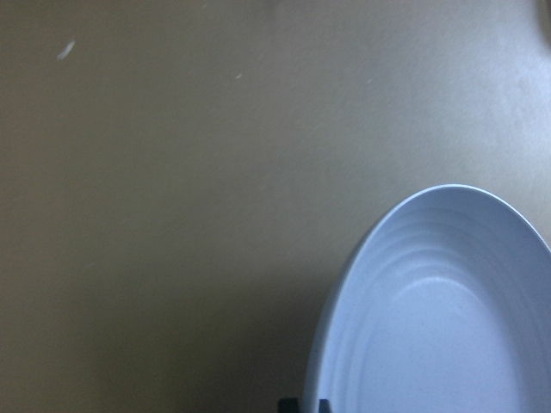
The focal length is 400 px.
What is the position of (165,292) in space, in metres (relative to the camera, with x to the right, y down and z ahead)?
(-0.052, 0.039, 0.187)

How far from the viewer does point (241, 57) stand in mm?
220

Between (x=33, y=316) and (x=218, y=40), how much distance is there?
16.0cm

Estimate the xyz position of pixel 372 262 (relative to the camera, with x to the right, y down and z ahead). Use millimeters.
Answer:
(45, 25, 186)

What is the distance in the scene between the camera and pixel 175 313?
18.8cm

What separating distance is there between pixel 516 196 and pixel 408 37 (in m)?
0.15

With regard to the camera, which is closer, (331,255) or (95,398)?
(95,398)

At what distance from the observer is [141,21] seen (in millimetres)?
199

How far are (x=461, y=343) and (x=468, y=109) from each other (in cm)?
17.4

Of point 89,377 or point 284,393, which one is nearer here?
point 89,377

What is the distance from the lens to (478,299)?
0.22 m

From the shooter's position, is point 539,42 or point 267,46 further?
point 539,42

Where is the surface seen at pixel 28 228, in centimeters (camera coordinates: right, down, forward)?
(-10.3, 0.8, 16.7)

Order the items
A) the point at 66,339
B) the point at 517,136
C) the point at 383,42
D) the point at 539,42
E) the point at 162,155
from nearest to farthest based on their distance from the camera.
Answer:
the point at 66,339 → the point at 162,155 → the point at 383,42 → the point at 517,136 → the point at 539,42

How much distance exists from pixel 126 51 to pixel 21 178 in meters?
0.08

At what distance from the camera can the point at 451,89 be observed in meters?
0.29

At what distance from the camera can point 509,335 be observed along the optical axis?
0.23 metres

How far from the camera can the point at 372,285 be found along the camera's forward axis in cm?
18.8

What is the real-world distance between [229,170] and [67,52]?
0.09 metres

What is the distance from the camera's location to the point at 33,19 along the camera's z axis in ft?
0.58

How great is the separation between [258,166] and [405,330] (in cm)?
11.2

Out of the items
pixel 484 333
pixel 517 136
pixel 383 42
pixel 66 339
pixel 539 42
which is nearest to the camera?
pixel 66 339

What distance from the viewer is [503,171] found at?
30.5 cm
